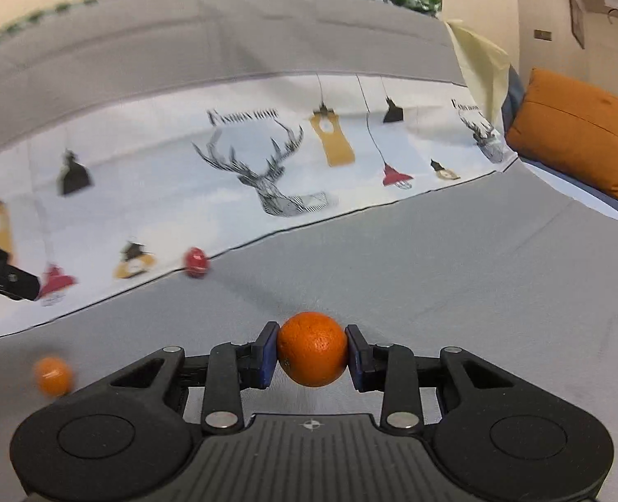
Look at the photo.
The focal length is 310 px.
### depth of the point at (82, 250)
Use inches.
The depth is 14.1 inches.

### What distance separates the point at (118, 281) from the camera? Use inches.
13.3 inches or so.

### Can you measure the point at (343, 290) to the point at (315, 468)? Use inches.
My estimate is 10.7 inches.

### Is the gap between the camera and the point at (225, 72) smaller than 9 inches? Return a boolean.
false

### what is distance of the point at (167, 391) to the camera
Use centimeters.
I'd say 6.6 centimeters.

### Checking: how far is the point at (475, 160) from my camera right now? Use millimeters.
The camera is 673 millimeters from the point at (475, 160).

